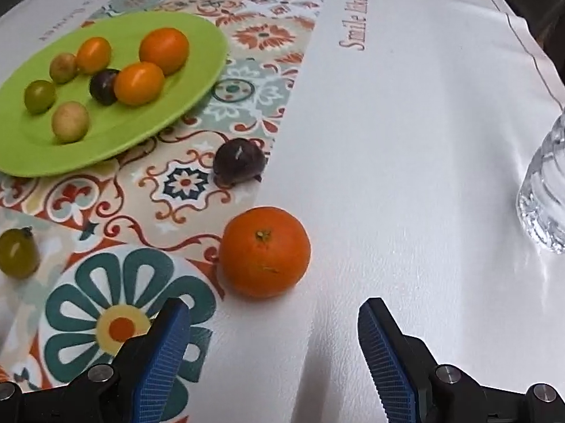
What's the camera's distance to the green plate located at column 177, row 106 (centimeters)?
around 21.0 centimeters

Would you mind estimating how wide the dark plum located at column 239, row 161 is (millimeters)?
around 30 millimeters

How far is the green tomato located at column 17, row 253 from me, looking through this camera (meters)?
around 0.150 meters

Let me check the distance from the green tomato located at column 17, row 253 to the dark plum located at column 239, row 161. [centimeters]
around 13.1 centimeters

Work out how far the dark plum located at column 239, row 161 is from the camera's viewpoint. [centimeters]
around 18.5 centimeters

